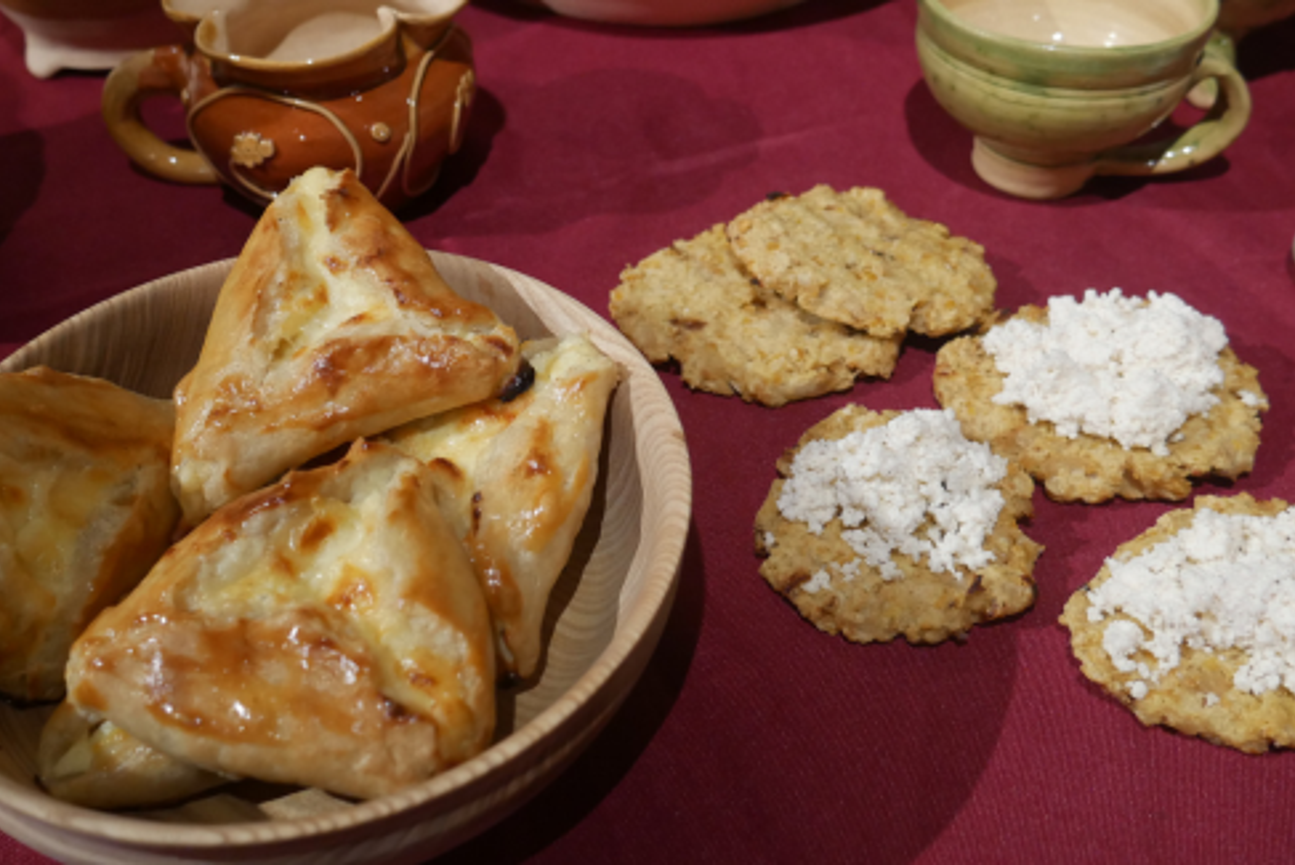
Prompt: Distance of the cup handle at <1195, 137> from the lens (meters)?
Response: 0.464 m

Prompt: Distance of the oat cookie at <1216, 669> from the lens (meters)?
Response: 0.326 m

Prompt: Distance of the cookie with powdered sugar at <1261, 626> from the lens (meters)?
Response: 0.324 m

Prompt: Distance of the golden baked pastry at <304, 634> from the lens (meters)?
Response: 0.264 m

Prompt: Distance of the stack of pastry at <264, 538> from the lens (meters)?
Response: 0.279 m

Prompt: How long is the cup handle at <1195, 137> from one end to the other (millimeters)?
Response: 53 mm

